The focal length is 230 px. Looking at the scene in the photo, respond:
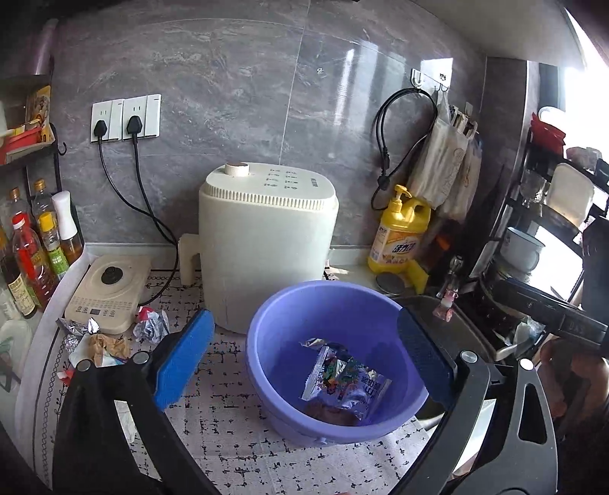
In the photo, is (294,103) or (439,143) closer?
(294,103)

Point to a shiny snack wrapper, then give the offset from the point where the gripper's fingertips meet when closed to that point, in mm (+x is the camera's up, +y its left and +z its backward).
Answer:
(343, 381), offset (-122, -45, -102)

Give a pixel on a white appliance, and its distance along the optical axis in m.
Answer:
(267,244), 0.291 m

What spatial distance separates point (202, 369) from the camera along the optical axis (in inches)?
11.92

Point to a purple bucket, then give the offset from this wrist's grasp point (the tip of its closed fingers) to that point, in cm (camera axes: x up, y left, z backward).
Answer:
(267, 324), offset (-4.9, 3.9, -10.4)

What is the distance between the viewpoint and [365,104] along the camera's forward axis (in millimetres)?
444

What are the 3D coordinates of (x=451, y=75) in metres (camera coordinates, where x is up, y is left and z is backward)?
(0.472, -0.412, -0.428)

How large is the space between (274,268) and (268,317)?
0.284ft

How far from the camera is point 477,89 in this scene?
0.46m

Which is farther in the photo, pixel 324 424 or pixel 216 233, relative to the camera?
pixel 216 233

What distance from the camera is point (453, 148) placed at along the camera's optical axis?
46.1 cm

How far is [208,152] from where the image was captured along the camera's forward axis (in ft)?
1.37

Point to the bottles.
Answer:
(27, 259)

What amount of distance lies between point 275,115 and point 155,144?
25.2cm

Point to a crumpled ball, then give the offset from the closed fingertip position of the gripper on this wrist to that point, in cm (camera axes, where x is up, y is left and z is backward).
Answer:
[150,328], offset (-9.7, 24.1, -16.3)

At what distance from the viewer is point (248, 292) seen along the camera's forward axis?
12.80 inches

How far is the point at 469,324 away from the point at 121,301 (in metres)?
0.80

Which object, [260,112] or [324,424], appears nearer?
[324,424]

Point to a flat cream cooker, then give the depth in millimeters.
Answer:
[109,289], 346 millimeters

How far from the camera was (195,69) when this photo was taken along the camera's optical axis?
1.044 ft

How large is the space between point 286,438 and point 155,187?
0.51 metres

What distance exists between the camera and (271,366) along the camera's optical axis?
0.28 m

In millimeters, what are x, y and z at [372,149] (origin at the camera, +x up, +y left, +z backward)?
(222, -161, -504)
